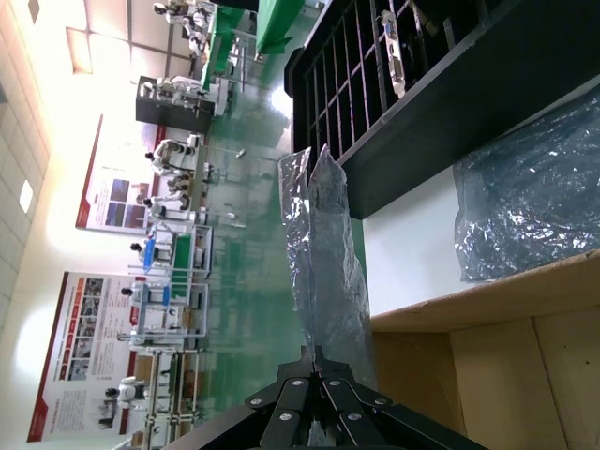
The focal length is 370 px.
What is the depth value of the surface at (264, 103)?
about 4481mm
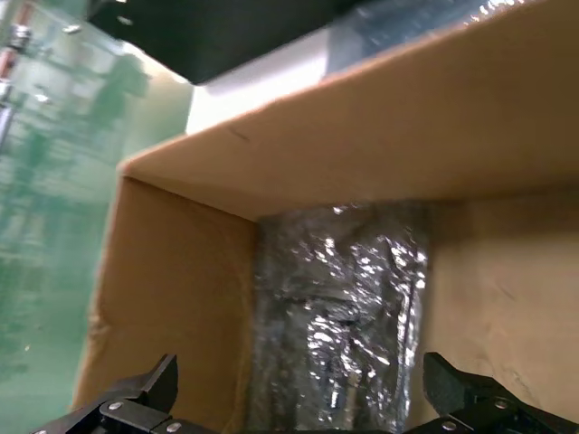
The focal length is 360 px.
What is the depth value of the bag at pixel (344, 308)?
about 273mm
